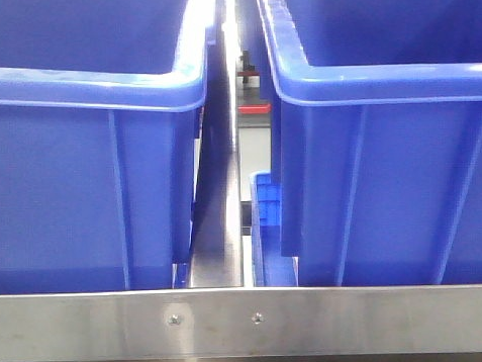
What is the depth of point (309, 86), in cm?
25.0
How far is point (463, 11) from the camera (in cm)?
69.4
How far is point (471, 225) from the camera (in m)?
0.323
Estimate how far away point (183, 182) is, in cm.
33.3
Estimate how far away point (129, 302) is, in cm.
33.2
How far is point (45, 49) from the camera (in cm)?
57.8
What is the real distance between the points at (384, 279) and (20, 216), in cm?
24.4
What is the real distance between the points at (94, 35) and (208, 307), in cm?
37.7
